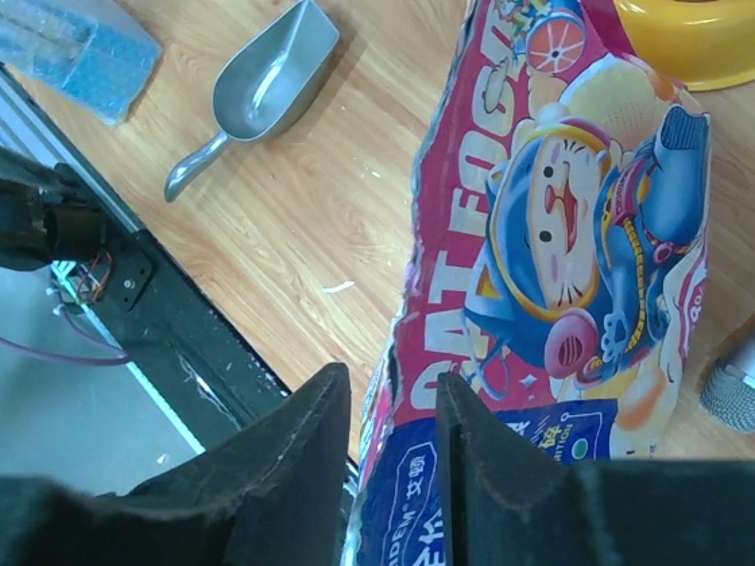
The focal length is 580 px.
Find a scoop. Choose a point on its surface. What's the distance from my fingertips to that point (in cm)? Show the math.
Where the fingertips would meet: pixel (390, 379), depth: about 14.9 cm
Scoop: pixel (266, 86), depth: about 54.7 cm
Forward = object depth - fingertip depth = 54.7 - 14.9 = 39.8 cm
Right of the fingertips: about -13.4 cm
Down from the fingertips: about -22.9 cm
Total distance = sqrt(forward^2 + right^2 + down^2) = sqrt(39.8^2 + (-13.4)^2 + (-22.9)^2) = 47.8 cm
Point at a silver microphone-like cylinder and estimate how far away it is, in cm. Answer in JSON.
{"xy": [754, 376], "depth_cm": 35.6}
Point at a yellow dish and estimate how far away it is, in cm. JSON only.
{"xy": [715, 43], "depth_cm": 37.4}
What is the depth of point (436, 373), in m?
0.206
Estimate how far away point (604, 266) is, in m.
0.275
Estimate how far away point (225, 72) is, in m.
0.529
